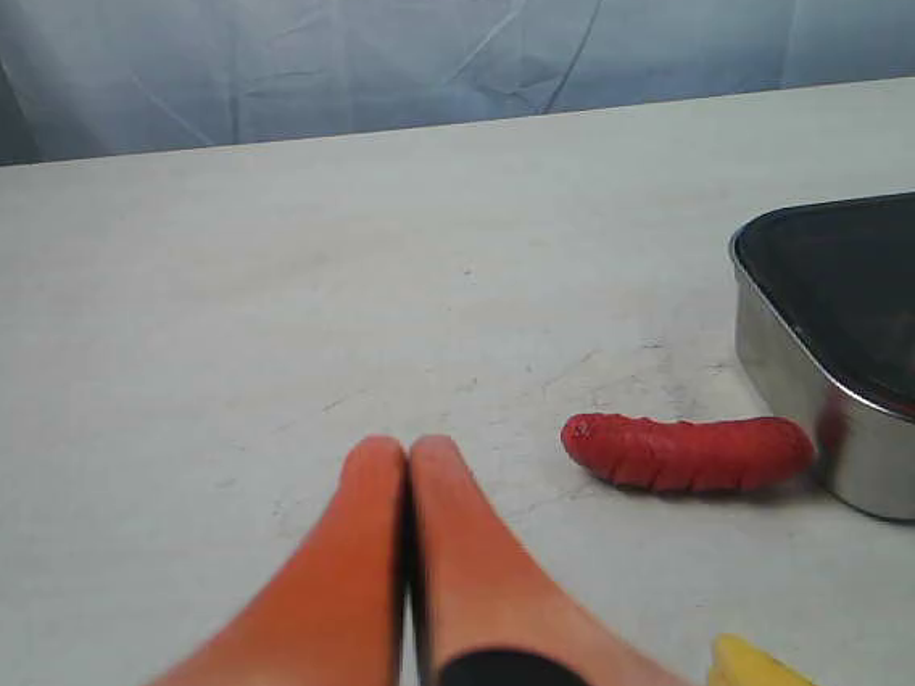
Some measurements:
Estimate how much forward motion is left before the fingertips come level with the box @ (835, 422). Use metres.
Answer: 0.170 m
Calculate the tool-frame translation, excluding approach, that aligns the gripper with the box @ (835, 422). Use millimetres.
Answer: Right: 167 mm and down: 85 mm
